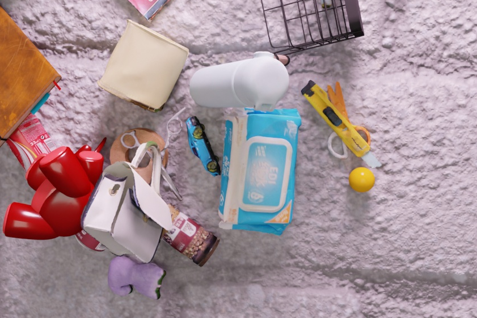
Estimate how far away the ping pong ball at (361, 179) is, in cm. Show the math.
Edge pixels: (348, 179), (375, 179)
Actual size across the view ≈ 4.3 cm
Apparent size = 375 − 348 = 27 px
Focal length ≈ 520 px
Distance from the camera = focal length × actual size ÷ apparent size = 520 × 4.3 ÷ 27 = 82.8 cm
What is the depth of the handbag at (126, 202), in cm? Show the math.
Edge pixels: (144, 142), (144, 263)
Actual size across the view ≈ 18.0 cm
Apparent size = 263 − 142 = 121 px
Distance from the camera = focal length × actual size ÷ apparent size = 520 × 18.0 ÷ 121 = 77.4 cm
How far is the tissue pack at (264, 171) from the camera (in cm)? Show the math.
Edge pixels: (274, 109), (263, 232)
Actual size across the view ≈ 19.6 cm
Apparent size = √((274 − 263)² + (232 − 109)²) = 123 px
Distance from the camera = focal length × actual size ÷ apparent size = 520 × 19.6 ÷ 123 = 82.9 cm
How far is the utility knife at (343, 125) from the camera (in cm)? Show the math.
Edge pixels: (313, 81), (369, 165)
Actual size across the view ≈ 16.0 cm
Apparent size = √((369 − 313)² + (165 − 81)²) = 101 px
Distance from the camera = focal length × actual size ÷ apparent size = 520 × 16.0 ÷ 101 = 82.4 cm
